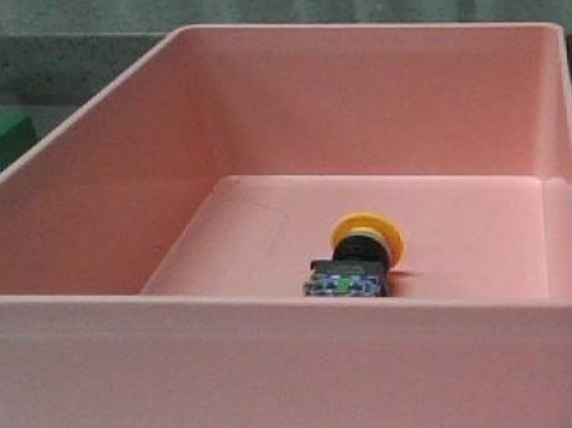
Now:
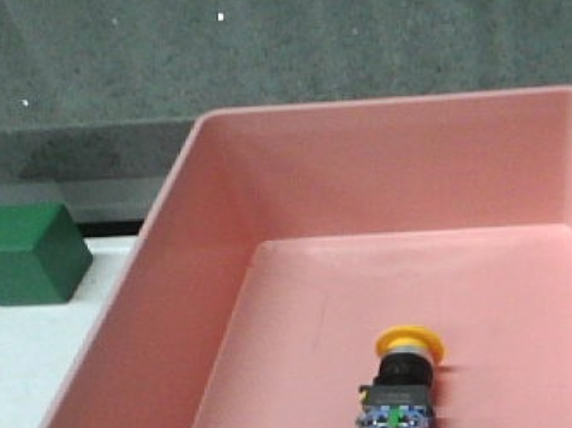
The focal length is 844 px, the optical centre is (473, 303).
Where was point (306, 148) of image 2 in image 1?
[280, 70]
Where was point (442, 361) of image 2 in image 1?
[400, 264]
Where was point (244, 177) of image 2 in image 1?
[215, 98]
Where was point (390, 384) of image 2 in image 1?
[343, 260]
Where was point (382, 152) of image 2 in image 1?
[356, 79]
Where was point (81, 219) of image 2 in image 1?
hidden
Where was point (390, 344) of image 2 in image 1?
[347, 232]
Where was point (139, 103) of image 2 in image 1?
[119, 24]
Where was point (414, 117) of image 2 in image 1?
[391, 43]
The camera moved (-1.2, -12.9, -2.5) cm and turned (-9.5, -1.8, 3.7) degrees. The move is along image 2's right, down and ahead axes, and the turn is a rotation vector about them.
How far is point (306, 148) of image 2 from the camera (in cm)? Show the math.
Same point in image 1: (280, 70)
Lens distortion: small
Corrected for the turn = (280, 70) rotated by (9.5, 1.8, -3.7) degrees = (277, -74)
Shift in y = -74 - 148 = -222 px
Pixels from centre = -74 - 303 = -377 px
Depth = (focal length × move down - pixels from centre × move ahead) / shift = (844 × (-12.9) - (-377) × (-2.5)) / (-222) = (-10887.6 - 942.5) / (-222) = -11830.1 / (-222) = 53.3 cm
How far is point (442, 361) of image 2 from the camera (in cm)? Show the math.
Same point in image 1: (400, 264)
Lens distortion: small
Corrected for the turn = (400, 264) rotated by (9.5, 1.8, -3.7) degrees = (418, 126)
Shift in y = 126 - 361 = -235 px
Pixels from centre = 126 - 303 = -177 px
Depth = (focal length × move down - pixels from centre × move ahead) / shift = (844 × (-12.9) - (-177) × (-2.5)) / (-235) = (-10887.6 - 442.5) / (-235) = -11330.1 / (-235) = 48.2 cm
